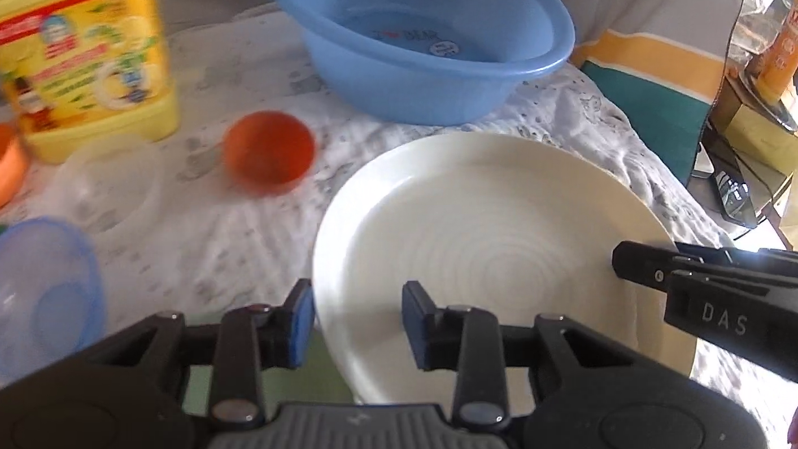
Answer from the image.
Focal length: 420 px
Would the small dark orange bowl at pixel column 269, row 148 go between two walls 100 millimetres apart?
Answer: yes
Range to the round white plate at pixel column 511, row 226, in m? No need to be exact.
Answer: 0.19 metres
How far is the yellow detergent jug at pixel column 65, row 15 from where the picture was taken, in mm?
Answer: 221 millimetres
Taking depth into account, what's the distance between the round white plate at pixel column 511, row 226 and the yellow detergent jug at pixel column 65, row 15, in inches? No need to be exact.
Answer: 12 inches
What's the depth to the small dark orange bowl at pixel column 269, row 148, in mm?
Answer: 305 millimetres
